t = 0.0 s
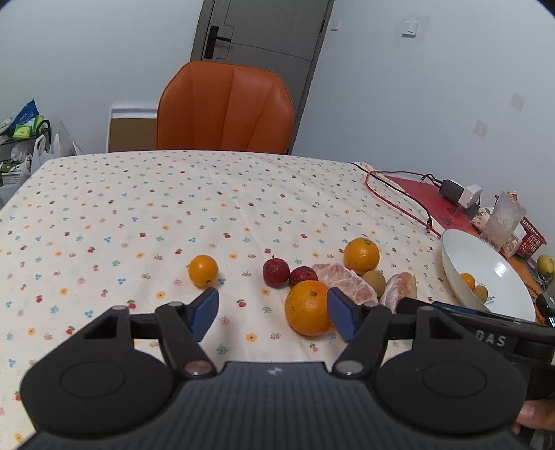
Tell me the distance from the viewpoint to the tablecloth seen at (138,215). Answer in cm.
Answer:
26.3 centimeters
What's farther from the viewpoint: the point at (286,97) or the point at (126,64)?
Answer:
the point at (126,64)
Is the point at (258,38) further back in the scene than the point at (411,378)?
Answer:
yes
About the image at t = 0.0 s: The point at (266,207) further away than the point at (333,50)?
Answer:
no
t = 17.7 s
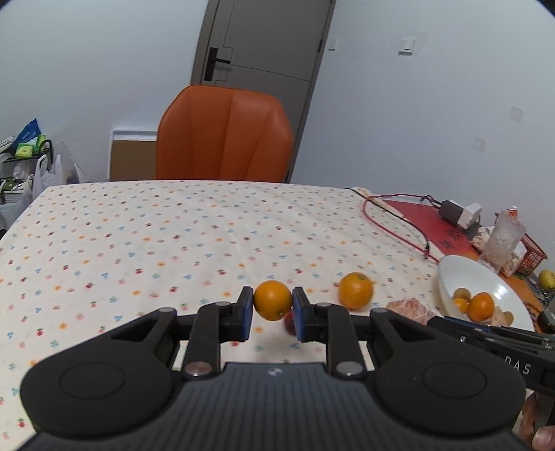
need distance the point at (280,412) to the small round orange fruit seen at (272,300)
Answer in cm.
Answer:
9.2 centimeters
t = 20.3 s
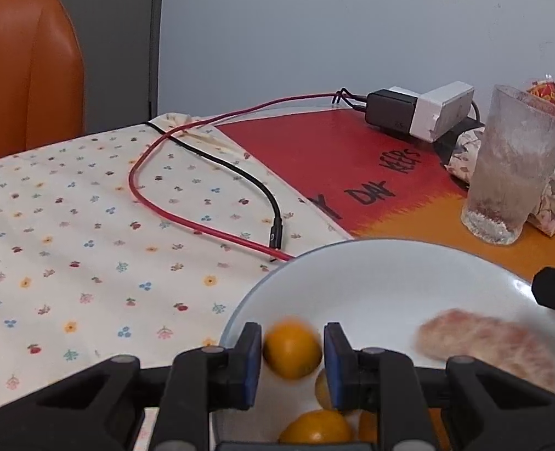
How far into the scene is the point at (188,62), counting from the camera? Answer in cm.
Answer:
151.2 centimeters
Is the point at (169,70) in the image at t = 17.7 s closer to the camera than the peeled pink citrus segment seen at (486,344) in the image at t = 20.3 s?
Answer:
no
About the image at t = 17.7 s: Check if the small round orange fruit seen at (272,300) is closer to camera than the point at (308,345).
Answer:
yes
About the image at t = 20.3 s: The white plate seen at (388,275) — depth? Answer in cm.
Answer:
22.9 centimeters
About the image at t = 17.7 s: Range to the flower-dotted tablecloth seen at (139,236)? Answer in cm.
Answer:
28.9 centimeters
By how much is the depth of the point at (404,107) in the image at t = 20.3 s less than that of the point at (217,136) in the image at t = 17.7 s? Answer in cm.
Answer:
43.2 centimeters
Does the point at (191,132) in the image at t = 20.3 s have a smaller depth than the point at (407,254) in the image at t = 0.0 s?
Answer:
no
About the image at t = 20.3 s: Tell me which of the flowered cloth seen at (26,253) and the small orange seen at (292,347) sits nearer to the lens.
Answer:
the small orange
